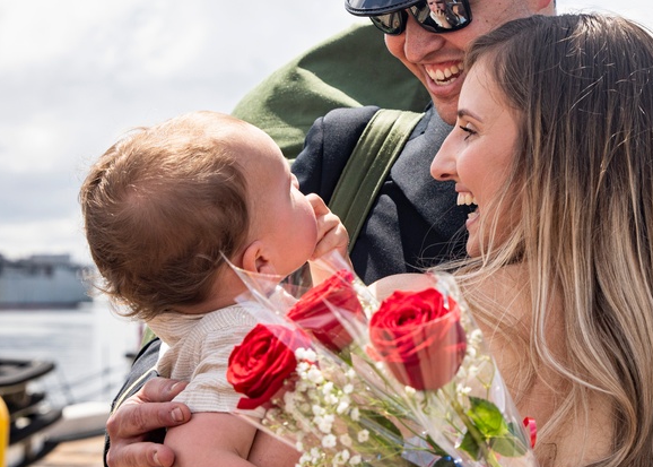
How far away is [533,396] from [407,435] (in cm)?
24

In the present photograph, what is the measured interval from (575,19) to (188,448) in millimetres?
920

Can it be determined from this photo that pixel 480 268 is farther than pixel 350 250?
No

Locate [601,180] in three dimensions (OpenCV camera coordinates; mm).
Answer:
(414, -80, 1470)

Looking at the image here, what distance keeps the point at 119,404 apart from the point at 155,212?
1.38ft

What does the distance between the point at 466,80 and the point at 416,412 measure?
0.62 metres

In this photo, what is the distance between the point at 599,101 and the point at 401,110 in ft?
3.72

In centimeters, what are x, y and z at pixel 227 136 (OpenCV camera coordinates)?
(-17, -17, 173)

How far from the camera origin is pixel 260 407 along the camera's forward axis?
4.53 ft

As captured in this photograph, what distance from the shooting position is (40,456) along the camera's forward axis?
8.81 m

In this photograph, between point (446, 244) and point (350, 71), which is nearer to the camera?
point (446, 244)

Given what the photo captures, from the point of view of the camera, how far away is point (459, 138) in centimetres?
156

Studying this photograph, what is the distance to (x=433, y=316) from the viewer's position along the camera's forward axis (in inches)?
44.8

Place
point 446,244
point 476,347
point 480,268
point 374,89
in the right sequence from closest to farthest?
point 476,347
point 480,268
point 446,244
point 374,89

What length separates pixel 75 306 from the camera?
81840 mm

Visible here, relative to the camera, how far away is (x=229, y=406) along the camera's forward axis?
1532mm

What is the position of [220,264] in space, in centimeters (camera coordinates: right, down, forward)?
(-17, 5, 168)

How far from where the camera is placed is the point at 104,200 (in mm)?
1702

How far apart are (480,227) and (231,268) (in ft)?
1.46

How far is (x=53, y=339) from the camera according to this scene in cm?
5578

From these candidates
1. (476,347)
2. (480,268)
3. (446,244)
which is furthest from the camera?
(446,244)

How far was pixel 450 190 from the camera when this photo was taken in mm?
2079

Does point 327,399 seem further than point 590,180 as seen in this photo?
No
